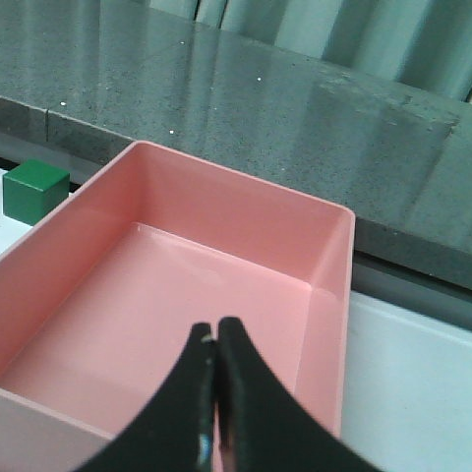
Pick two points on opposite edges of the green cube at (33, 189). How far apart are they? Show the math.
Real span ≈ 6.7 cm
Opposite edges: (23, 222), (43, 162)
Span in the image = √((43 − 23)² + (222 − 162)²) = 63 px
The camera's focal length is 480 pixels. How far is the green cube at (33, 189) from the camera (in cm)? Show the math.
Depth = focal length × real span / span in the image = 480 × 6.7 / 63 = 51.0 cm
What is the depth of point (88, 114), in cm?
54.1
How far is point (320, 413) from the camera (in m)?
0.307
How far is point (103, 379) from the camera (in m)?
0.369
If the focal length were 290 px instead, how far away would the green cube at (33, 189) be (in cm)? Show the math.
Depth = focal length × real span / span in the image = 290 × 6.7 / 63 = 30.8 cm
